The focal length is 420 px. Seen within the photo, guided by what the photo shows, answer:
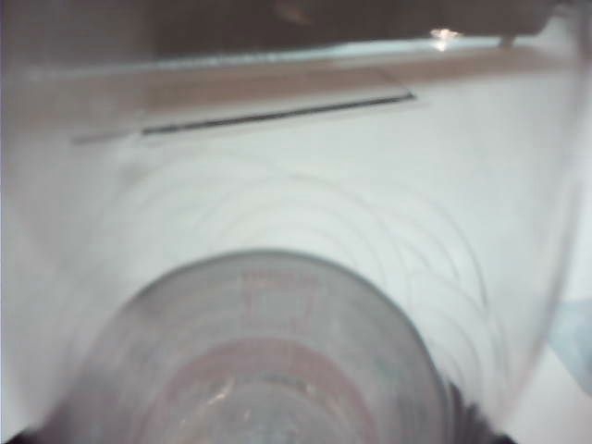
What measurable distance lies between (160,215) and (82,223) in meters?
0.051

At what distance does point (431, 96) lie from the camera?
52.1 centimetres

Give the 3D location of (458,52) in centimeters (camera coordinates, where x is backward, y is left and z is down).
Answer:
(-66.7, -24.4, -27.0)

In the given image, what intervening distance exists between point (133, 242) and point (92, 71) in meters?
0.281

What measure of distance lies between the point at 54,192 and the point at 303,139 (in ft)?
0.708

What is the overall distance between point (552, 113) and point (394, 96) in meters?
0.202

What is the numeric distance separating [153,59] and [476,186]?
1.235ft

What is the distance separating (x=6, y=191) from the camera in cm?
30.6

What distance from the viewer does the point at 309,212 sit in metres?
0.324

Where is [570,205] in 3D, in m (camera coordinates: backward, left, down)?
(-0.369, -0.233, -0.015)

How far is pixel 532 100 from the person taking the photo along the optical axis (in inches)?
21.69

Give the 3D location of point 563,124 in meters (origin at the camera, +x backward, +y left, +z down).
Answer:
(-0.505, -0.311, -0.118)

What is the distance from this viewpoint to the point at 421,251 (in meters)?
0.304

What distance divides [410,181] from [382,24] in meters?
0.308

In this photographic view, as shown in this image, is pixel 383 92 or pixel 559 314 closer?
pixel 559 314

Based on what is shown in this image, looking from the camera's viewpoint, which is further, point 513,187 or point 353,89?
point 353,89

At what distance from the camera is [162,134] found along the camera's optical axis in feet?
1.266

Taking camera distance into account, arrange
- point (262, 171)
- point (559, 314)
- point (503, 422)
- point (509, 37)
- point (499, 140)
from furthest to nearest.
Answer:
point (509, 37) → point (499, 140) → point (262, 171) → point (559, 314) → point (503, 422)

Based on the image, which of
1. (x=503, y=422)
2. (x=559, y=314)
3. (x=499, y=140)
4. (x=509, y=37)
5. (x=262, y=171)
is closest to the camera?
(x=503, y=422)

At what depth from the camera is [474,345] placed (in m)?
0.247

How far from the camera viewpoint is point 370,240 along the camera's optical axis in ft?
1.005

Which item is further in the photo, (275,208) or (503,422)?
(275,208)

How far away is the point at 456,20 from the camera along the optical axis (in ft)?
2.048
